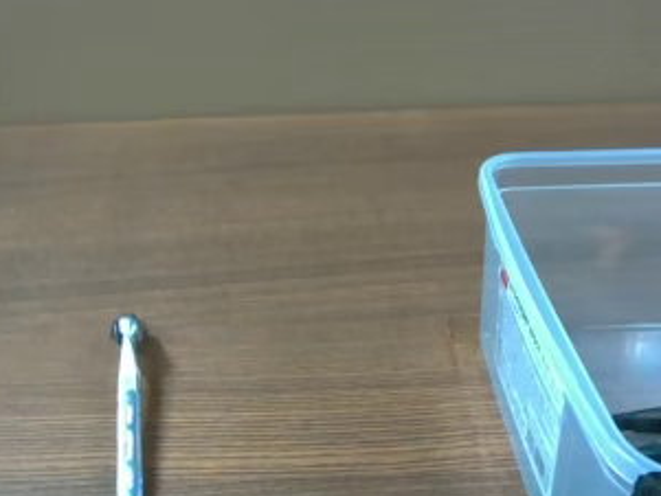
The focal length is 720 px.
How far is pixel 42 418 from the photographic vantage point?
0.324m

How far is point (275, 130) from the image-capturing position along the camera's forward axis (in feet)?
1.919

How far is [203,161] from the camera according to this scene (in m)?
0.540

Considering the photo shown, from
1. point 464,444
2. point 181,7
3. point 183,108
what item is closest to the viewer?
point 464,444

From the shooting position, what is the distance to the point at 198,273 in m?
0.420

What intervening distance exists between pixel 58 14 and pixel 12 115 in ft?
0.328

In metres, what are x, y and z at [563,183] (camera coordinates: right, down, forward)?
(0.104, -0.029, 0.326)

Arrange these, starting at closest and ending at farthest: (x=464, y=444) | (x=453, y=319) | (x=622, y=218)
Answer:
(x=464, y=444)
(x=622, y=218)
(x=453, y=319)

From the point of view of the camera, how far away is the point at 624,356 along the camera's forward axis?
360mm

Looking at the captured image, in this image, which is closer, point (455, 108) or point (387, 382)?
point (387, 382)

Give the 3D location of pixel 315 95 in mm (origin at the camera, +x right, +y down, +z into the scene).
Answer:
(-14, -130, 611)

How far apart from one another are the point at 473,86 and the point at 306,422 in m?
0.390

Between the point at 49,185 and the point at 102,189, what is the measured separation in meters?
0.042

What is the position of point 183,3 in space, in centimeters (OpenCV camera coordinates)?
(-11.8, -19.5, 56.3)

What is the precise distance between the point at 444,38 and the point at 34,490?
46.4cm

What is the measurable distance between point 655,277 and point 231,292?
8.71 inches

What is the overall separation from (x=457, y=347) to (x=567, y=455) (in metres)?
0.138

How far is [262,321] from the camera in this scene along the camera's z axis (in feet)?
1.255

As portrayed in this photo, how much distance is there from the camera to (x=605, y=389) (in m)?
0.341

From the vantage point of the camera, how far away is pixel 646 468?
18.3 cm

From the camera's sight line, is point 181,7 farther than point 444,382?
Yes

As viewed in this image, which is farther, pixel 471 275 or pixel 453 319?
pixel 471 275

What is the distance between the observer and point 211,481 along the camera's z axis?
0.969 ft
